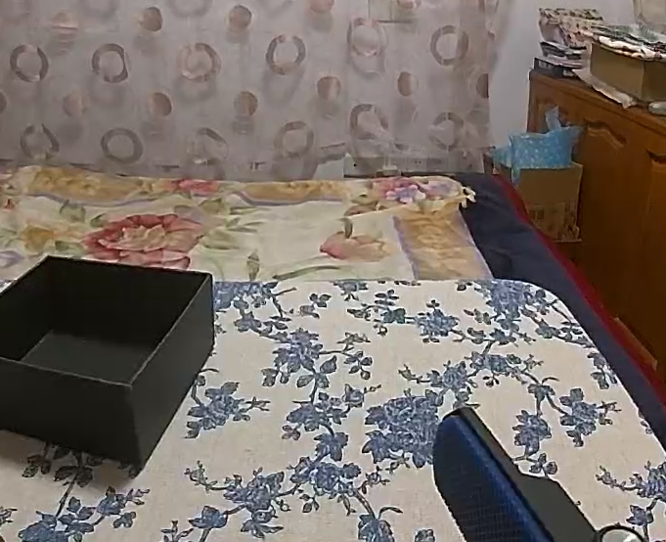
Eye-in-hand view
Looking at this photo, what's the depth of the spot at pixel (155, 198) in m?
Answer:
About 1.46 metres.
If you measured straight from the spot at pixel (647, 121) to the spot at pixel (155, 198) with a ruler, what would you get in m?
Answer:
About 1.38 metres.
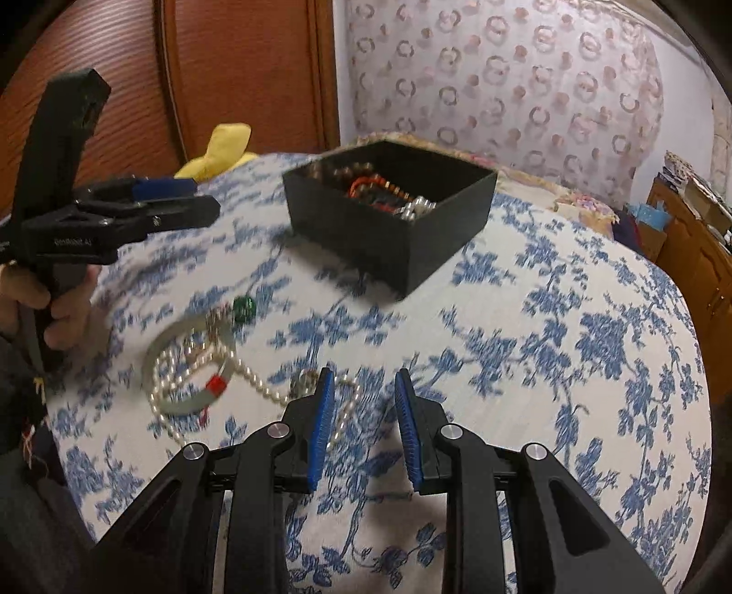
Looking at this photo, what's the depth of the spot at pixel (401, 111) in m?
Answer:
About 1.74 metres.
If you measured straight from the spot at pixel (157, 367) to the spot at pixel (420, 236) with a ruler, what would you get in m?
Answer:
About 0.19 metres.
